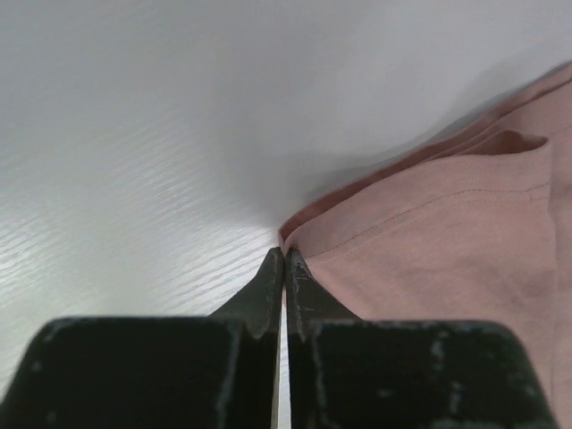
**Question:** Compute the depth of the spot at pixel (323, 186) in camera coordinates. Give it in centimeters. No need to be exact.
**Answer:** 16 centimeters, roughly.

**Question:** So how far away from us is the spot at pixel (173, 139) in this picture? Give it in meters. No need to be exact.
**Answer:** I'd estimate 0.15 meters.

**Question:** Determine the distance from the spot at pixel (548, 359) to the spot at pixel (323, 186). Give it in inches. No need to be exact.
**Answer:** My estimate is 7 inches.

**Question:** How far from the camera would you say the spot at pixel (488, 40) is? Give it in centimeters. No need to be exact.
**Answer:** I'd estimate 14 centimeters.

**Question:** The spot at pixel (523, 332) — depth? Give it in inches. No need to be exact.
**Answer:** Its depth is about 8 inches.

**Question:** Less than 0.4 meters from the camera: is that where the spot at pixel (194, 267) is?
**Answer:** yep

